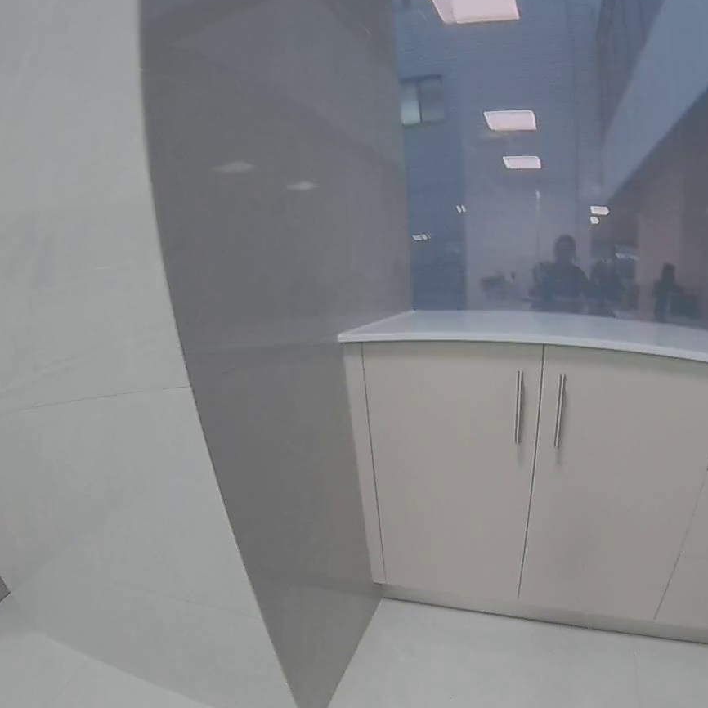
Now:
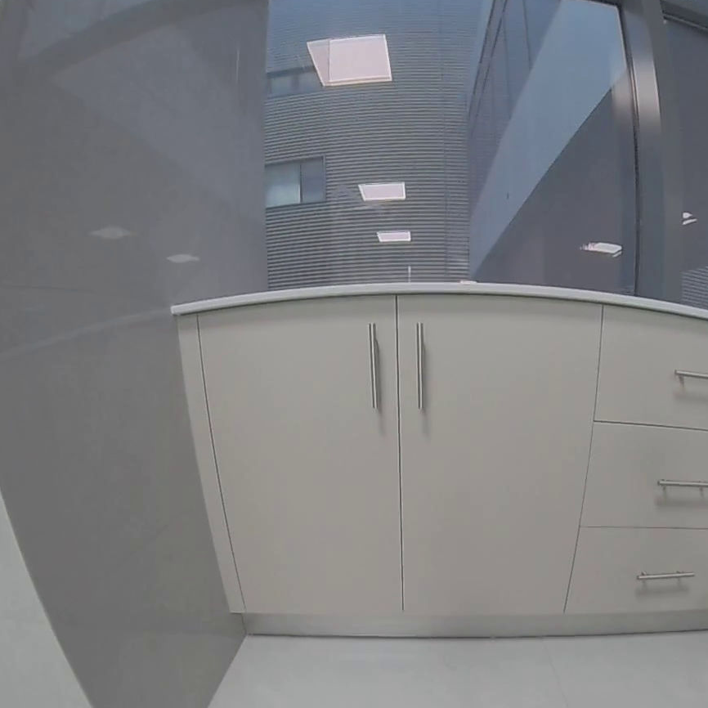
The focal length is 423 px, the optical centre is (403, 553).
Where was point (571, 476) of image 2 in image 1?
[678, 513]
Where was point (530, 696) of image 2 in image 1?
[610, 687]
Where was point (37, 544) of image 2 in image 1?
[256, 567]
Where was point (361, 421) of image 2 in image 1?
[503, 449]
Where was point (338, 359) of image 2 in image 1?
[488, 396]
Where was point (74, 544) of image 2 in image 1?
[278, 559]
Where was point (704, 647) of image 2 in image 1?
out of view
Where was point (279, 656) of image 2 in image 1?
[408, 620]
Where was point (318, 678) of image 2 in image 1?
[440, 645]
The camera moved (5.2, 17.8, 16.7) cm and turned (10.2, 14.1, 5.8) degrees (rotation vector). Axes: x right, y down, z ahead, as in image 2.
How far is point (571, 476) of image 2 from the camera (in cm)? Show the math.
Same point in image 1: (678, 513)
Lens distortion: too large to triangulate
Depth by eye ≈ 80.8 cm
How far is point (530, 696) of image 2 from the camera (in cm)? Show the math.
Same point in image 1: (610, 687)
Lens distortion: too large to triangulate
Depth by eye ≈ 87.1 cm
